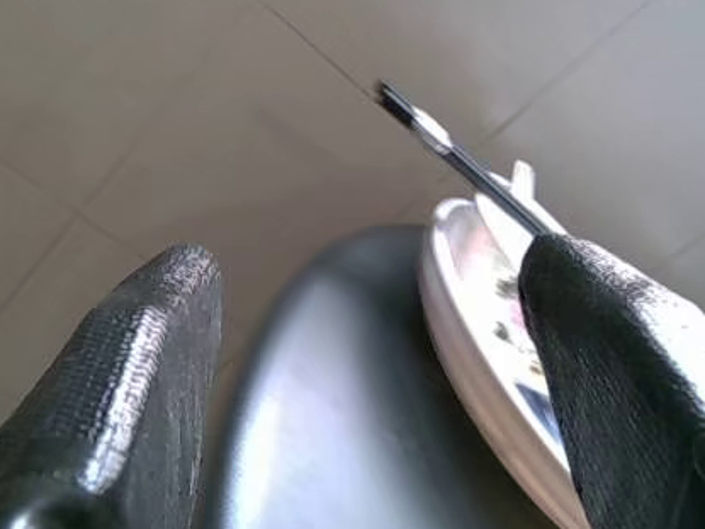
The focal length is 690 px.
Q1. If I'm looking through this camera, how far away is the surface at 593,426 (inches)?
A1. 3in

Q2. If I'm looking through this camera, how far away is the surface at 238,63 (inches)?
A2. 20in

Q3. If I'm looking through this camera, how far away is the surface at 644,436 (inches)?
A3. 3in

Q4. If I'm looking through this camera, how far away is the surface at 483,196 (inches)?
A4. 14in

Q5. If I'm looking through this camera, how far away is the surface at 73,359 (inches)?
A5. 3in

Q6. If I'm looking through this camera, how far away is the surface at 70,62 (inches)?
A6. 20in

